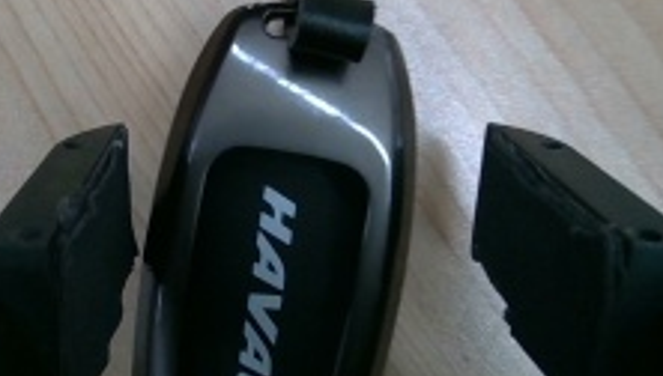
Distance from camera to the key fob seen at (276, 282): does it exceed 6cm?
Yes.

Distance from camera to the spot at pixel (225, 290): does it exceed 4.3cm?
Yes.

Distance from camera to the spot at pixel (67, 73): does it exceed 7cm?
Yes.

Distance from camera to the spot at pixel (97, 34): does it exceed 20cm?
No.

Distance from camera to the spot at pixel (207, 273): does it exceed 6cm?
Yes.

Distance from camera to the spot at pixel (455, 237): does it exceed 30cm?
No.

